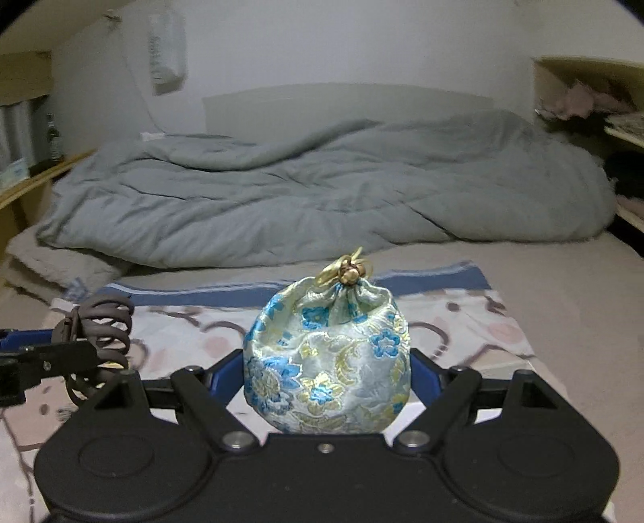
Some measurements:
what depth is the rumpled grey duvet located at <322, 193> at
28.3 in.
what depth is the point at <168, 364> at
15.9 in.
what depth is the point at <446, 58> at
33.9 in.
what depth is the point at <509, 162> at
29.8 in.
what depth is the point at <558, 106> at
30.3 in.
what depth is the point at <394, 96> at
37.3 in.
